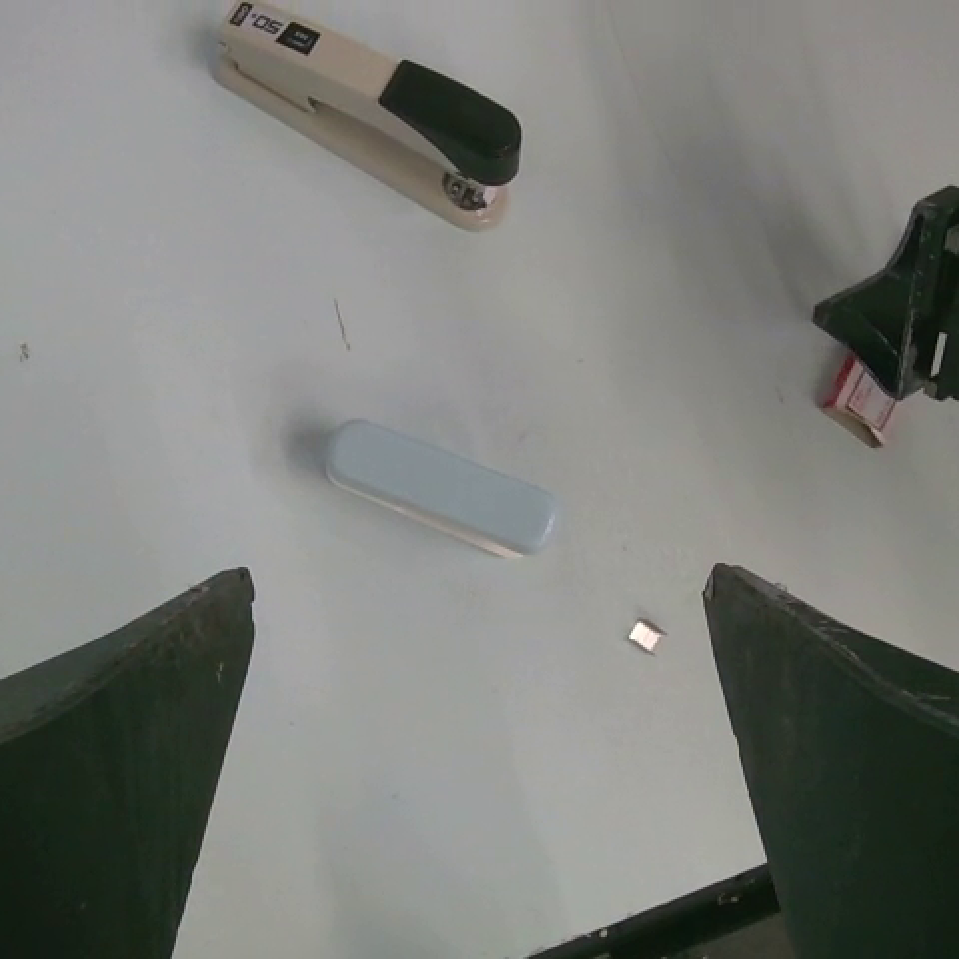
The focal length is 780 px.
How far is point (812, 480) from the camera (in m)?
0.43
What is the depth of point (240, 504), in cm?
35.3
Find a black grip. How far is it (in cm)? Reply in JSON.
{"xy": [464, 124], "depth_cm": 34.3}
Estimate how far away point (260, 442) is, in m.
0.36
